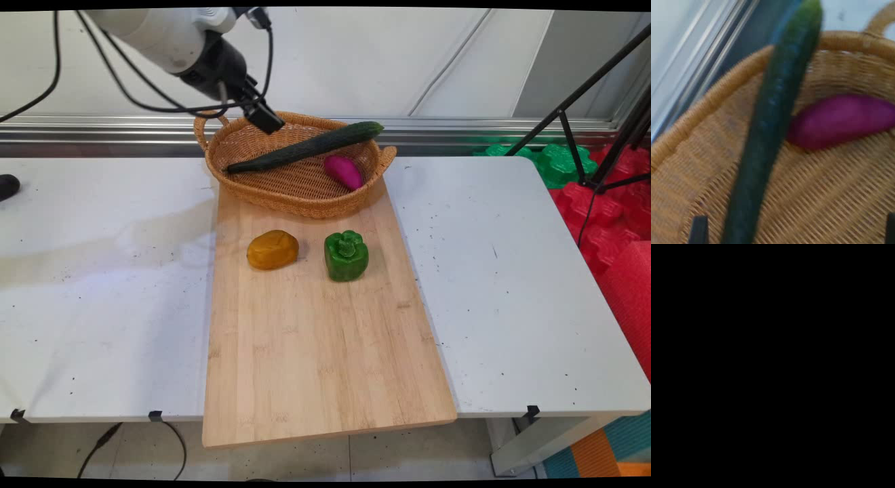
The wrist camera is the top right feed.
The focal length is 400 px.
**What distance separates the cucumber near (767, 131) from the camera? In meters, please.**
0.385

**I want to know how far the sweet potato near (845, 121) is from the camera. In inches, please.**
15.3

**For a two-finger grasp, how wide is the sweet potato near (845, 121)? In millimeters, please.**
49

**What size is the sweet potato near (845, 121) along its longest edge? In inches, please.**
4.1

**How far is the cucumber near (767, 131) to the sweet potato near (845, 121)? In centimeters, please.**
7.8

